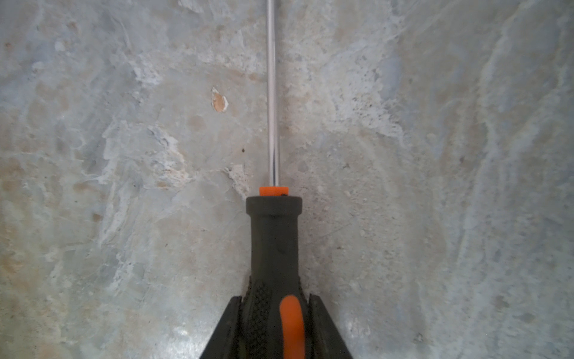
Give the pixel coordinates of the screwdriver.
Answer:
(273,236)

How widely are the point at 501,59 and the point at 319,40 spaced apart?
86mm

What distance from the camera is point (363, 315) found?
0.322 ft

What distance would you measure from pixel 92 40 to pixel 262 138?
10.3cm

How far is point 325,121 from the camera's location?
100mm

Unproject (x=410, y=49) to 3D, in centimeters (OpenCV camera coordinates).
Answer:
(6.4, -6.4, 9.8)

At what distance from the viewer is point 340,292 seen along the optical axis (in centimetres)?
9.9

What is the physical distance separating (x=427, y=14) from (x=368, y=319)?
0.463 feet

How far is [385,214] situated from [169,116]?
0.118 meters

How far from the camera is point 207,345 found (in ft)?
0.215

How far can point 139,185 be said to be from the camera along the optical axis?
10.5 centimetres

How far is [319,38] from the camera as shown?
0.100 m

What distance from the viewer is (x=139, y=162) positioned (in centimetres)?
10.5

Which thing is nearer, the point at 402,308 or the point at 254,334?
the point at 254,334

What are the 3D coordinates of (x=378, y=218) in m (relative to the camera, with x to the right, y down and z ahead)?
(0.048, 0.013, 0.098)

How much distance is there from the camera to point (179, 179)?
0.104 m

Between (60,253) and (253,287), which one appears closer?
(253,287)

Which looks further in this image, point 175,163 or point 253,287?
point 175,163
